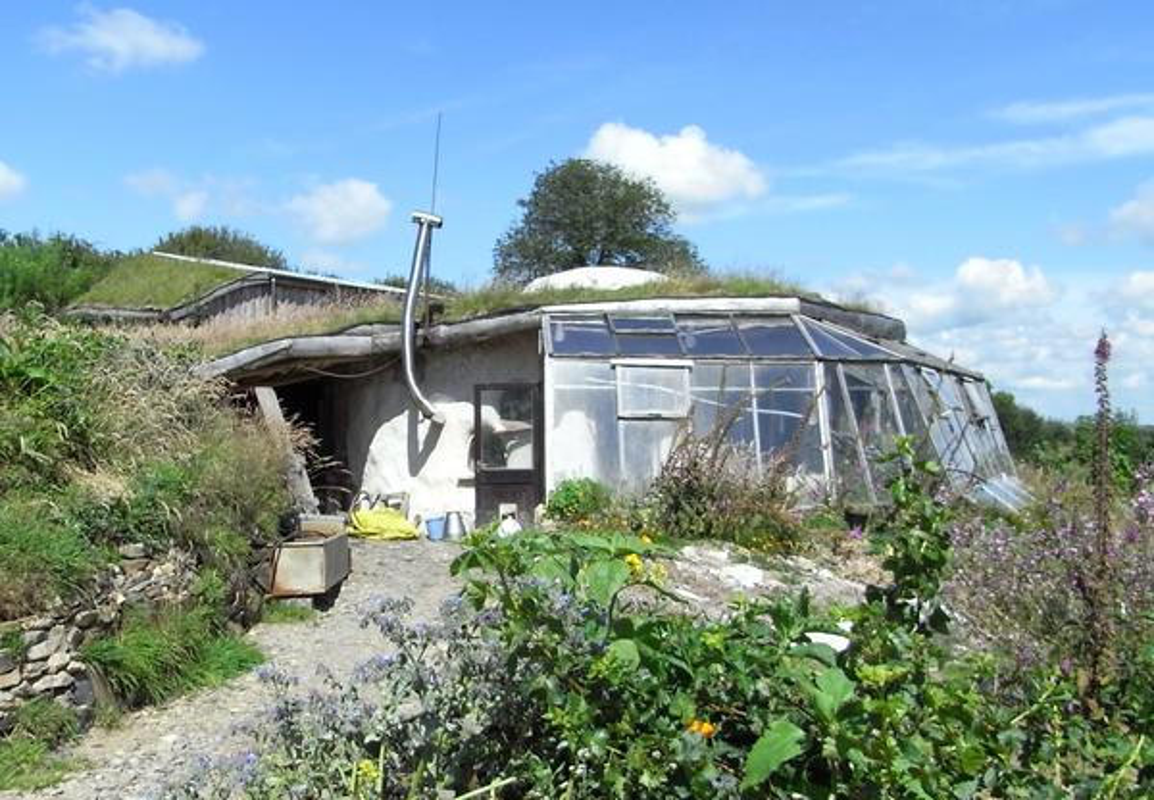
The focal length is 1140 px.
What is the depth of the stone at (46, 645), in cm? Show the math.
Edge pixels: (29, 660), (65, 626)
Physical size ≈ 27.8 cm
Size in the image = sqrt((65 - 29)^2 + (660 - 626)^2) = 50 px
Distance from the camera = focal length * physical size / size in the image = 1140 * 27.8 / 50 = 633.8 cm
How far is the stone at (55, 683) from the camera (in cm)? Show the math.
Edge pixels: (31, 689), (74, 677)
Physical size ≈ 24.3 cm
Size in the image = sqrt((74 - 31)^2 + (689 - 677)^2) = 45 px
Distance from the camera = focal length * physical size / size in the image = 1140 * 24.3 / 45 = 615.6 cm
